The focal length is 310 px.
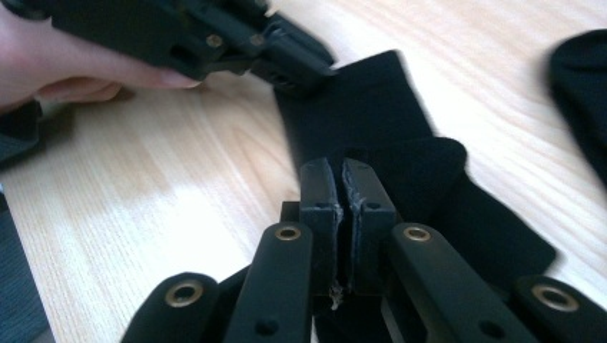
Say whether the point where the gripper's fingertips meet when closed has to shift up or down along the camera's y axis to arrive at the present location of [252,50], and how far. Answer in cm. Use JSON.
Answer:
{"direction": "up", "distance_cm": 5.8}

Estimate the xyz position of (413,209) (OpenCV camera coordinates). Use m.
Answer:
(0.041, 0.014, 0.116)

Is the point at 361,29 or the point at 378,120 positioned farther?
the point at 361,29

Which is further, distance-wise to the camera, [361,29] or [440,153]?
[361,29]

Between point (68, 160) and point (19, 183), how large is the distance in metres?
0.029

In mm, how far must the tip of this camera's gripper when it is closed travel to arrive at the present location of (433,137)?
64

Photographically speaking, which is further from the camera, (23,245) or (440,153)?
(23,245)

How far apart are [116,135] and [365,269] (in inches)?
6.76

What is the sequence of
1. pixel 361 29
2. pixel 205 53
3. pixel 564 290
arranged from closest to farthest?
pixel 564 290
pixel 205 53
pixel 361 29

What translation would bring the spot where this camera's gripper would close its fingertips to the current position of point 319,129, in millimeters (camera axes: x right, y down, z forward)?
(0, -29, 53)

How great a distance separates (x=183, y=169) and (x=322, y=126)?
79mm

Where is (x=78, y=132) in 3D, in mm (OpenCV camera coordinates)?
(-137, -24, 188)

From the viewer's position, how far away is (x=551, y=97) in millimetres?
160

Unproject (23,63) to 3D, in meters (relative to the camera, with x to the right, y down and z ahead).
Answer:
(-0.111, -0.043, 0.123)

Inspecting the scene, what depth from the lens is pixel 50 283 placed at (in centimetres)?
15.1

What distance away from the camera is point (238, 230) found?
151 millimetres

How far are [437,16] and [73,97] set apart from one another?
21.5 centimetres

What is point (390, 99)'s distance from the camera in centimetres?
16.7

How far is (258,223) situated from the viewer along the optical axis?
15.1 centimetres

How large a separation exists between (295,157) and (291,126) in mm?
19

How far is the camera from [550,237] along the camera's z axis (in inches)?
5.26

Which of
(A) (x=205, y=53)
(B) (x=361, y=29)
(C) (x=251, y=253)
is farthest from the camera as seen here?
(B) (x=361, y=29)

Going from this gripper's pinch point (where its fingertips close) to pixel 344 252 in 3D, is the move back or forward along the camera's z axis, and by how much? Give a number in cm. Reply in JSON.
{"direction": "back", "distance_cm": 2.9}

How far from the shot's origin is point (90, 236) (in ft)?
0.522

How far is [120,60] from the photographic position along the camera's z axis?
124 millimetres

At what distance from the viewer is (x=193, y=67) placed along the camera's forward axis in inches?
4.95

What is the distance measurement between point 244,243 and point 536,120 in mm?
158
